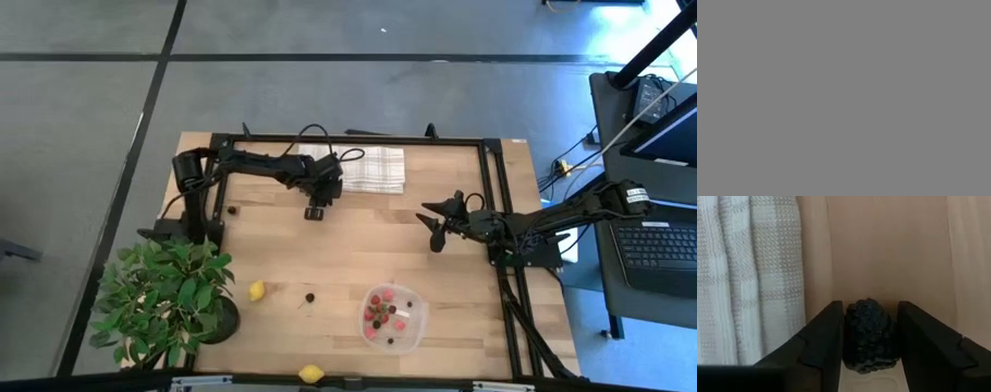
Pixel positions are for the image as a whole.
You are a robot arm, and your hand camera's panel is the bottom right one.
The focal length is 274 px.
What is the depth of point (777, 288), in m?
0.090
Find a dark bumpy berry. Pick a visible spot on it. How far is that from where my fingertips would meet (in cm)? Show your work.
Where the fingertips would meet: pixel (871, 313), depth ≈ 11.0 cm
Dark bumpy berry: pixel (869, 338), depth ≈ 8.5 cm
Forward = object depth - fingertip depth = 8.5 - 11.0 = -2.5 cm
Right of the fingertips ≈ -0.3 cm
Down from the fingertips ≈ 0.4 cm
Straight-line distance = √(forward² + right² + down²) = √((-2.5)² + (-0.3)² + 0.4²) = 2.5 cm
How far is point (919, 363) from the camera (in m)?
0.078
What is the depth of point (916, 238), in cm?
9.1
